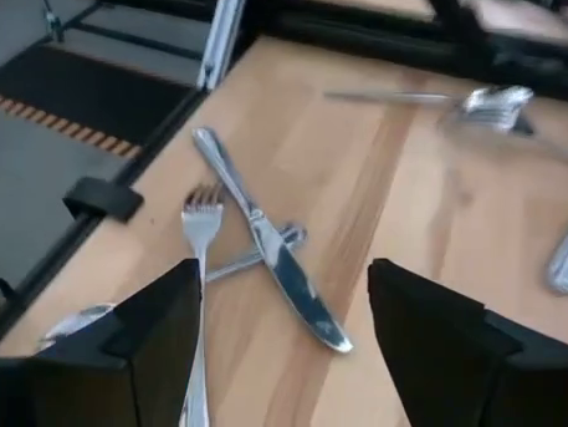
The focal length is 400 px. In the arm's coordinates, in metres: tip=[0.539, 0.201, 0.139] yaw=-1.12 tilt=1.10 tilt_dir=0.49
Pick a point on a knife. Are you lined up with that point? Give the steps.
Knife: pixel (281, 272)
Where the gripper would land, going straight down: (284, 417)
Error right in the image ≈ 0.003 m
Error up in the image ≈ 0.084 m
Image right, in the arm's axes = (cos(yaw), sin(yaw)) = (cos(-1.12), sin(-1.12)) = (0.436, -0.900)
Image up, in the arm's axes = (-sin(yaw), cos(yaw)) = (0.900, 0.436)
Move = error right × image right + error up × image up = 0.003 × (0.436, -0.900) + 0.084 × (0.900, 0.436) = (0.077, 0.034) m
Target = tip + move = (0.539, 0.201) + (0.077, 0.034) = (0.616, 0.235) m
Distance to move = √(0.077² + 0.034²) = 0.084 m
Lined up (within 0.02 m)? 0.084 ≥ 0.02, so no
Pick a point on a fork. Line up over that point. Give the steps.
Fork: pixel (199, 248)
Where the gripper would land, going straight down: (284, 417)
Error right in the image ≈ -0.054 m
Error up in the image ≈ 0.107 m
Image right, in the arm's axes = (cos(yaw), sin(yaw)) = (cos(-1.12), sin(-1.12)) = (0.436, -0.900)
Image up, in the arm's axes = (-sin(yaw), cos(yaw)) = (0.900, 0.436)
Move = error right × image right + error up × image up = -0.054 × (0.436, -0.900) + 0.107 × (0.900, 0.436) = (0.073, 0.095) m
Target = tip + move = (0.539, 0.201) + (0.073, 0.095) = (0.612, 0.296) m
Distance to move = √(0.073² + 0.095²) = 0.120 m
Lined up already (within 0.02 m)? 0.120 ≥ 0.02, so no
